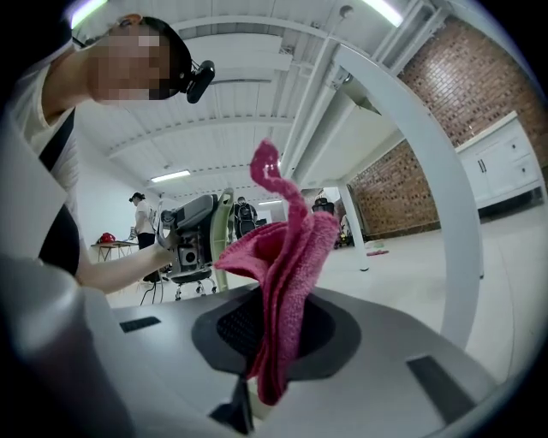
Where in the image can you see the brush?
(225, 225)

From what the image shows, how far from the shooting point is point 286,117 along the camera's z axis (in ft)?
7.918

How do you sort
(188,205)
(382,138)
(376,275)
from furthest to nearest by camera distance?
(376,275) → (382,138) → (188,205)

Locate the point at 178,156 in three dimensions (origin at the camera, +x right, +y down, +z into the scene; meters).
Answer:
(-2.591, -1.626, 2.680)

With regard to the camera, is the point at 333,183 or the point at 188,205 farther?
the point at 333,183

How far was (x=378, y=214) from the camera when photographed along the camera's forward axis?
84.77 inches

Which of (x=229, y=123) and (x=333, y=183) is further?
(x=229, y=123)

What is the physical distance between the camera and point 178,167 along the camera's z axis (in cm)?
306.2

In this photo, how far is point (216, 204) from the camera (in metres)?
0.172

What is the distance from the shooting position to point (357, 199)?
2.655 metres

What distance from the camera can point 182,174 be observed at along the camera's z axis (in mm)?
2815

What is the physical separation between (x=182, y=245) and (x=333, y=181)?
1017mm

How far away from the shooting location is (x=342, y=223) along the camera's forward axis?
2469 mm

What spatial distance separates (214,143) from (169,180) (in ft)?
7.257

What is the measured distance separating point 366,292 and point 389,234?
2.193 metres

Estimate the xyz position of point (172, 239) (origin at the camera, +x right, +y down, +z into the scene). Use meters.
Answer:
(-0.180, 0.037, 0.183)

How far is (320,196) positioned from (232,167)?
281.1cm

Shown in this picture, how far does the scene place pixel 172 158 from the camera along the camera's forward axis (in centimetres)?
267.1
